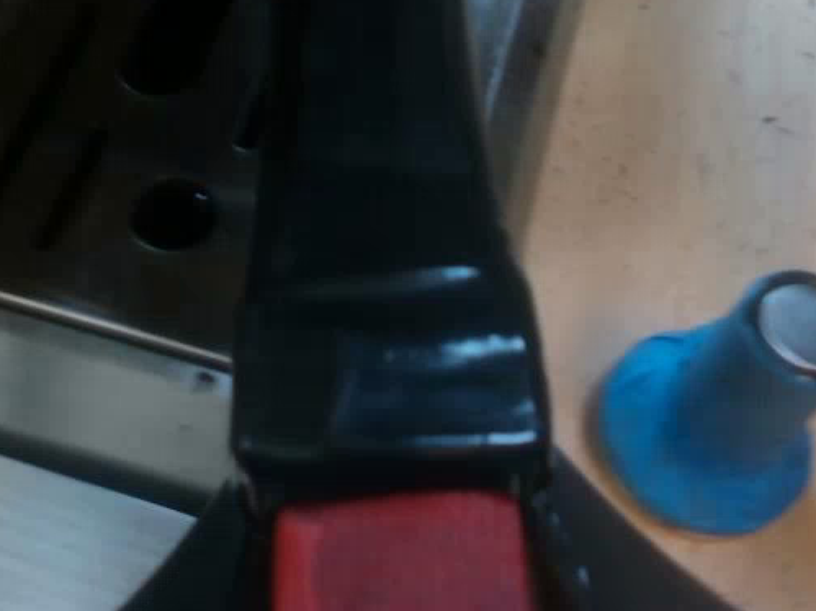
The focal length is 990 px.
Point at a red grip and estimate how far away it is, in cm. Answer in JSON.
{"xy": [422, 569], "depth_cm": 8.1}
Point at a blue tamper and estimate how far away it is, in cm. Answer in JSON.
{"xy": [705, 407], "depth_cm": 21.5}
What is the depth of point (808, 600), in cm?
23.2
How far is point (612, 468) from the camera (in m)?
0.245
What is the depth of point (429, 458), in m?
0.082
